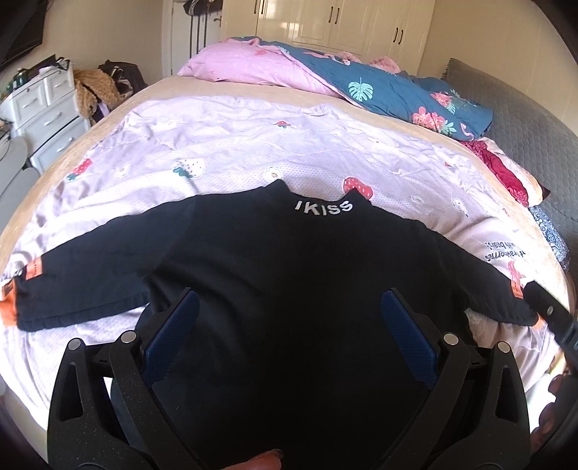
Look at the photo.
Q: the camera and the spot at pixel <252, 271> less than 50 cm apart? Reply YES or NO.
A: YES
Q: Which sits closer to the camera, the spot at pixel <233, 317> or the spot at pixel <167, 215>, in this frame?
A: spot at pixel <233, 317>
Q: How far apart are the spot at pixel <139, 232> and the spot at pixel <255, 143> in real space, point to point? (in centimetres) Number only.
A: 30
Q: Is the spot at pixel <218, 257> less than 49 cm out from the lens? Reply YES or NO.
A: YES
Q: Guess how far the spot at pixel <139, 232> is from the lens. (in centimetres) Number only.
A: 24
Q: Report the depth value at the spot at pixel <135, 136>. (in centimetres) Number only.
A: 42
